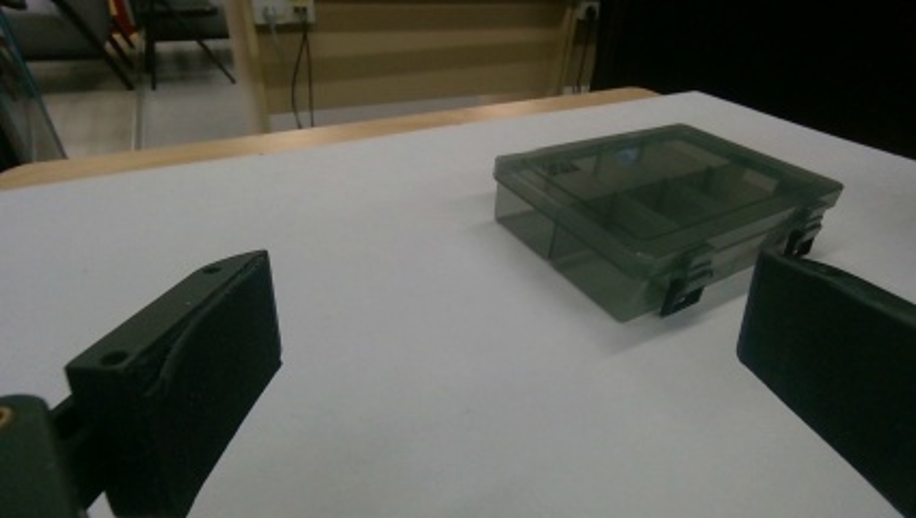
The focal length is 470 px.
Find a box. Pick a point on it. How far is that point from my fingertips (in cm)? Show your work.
Where the fingertips would meet: pixel (499, 267), depth ≈ 11.2 cm
Box: pixel (664, 212), depth ≈ 28.5 cm
Ahead = object depth - fingertip depth = 28.5 - 11.2 = 17.3 cm
Right of the fingertips ≈ 11.6 cm
Down from the fingertips ≈ -3.0 cm
Straight-line distance = sqrt(ahead^2 + right^2 + down^2) = sqrt(17.3^2 + 11.6^2 + (-3.0)^2) = 21.0 cm
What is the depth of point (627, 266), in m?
0.237
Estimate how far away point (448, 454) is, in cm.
18.5
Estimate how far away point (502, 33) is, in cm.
173.1
